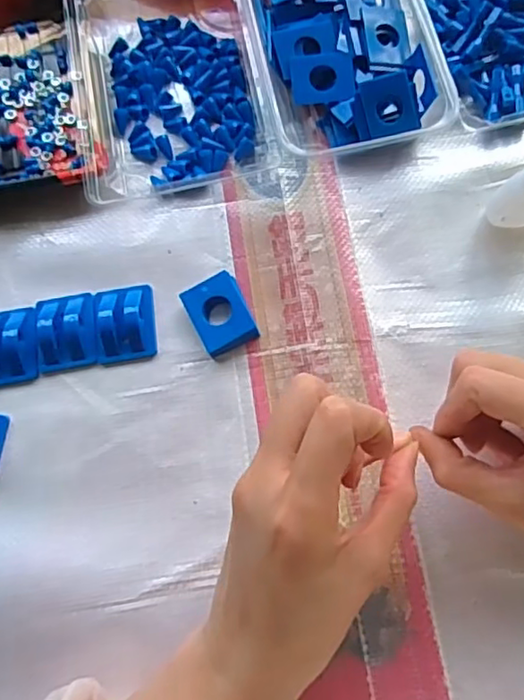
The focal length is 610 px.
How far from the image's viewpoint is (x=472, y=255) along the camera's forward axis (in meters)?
0.362

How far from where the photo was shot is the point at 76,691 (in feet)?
1.007

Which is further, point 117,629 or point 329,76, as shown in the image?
point 329,76

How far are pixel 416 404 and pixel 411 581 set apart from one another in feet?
0.299

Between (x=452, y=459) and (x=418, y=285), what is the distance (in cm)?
11.5

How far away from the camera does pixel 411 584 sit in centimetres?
32.6

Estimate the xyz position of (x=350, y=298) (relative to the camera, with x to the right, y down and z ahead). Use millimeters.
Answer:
(54, -32, 361)

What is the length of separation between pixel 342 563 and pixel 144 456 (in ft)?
0.469

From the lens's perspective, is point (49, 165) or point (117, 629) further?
point (49, 165)

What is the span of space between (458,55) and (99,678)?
1.358ft

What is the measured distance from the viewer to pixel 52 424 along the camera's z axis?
14.61 inches

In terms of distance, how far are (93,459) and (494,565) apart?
8.94 inches

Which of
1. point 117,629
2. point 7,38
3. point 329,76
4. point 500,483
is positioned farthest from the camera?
point 7,38

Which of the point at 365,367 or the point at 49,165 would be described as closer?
the point at 365,367

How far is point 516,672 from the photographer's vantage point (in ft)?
1.030

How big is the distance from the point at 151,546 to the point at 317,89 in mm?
290

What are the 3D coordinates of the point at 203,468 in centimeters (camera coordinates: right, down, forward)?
(-3.1, 6.4, 35.6)

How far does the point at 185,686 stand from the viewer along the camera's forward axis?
28.0cm

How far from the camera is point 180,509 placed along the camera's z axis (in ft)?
1.155

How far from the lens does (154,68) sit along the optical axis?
0.410 meters

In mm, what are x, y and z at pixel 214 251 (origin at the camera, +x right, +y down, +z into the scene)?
(-29, -63, 383)

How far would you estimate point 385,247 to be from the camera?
1.212ft

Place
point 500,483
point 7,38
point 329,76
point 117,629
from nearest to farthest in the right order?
1. point 500,483
2. point 117,629
3. point 329,76
4. point 7,38
